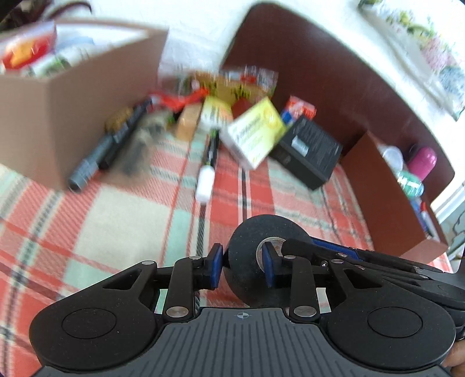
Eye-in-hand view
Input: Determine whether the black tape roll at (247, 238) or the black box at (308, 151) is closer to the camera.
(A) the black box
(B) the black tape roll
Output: (B)
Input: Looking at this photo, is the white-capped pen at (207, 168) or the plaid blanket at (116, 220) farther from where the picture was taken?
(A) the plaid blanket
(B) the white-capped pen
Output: (B)
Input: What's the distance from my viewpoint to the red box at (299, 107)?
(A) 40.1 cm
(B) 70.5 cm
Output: (A)
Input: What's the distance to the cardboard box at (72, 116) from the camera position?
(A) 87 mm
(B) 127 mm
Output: (B)
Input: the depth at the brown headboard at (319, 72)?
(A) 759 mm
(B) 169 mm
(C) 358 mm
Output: (C)
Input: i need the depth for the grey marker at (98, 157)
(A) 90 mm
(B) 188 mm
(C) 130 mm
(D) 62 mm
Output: (B)
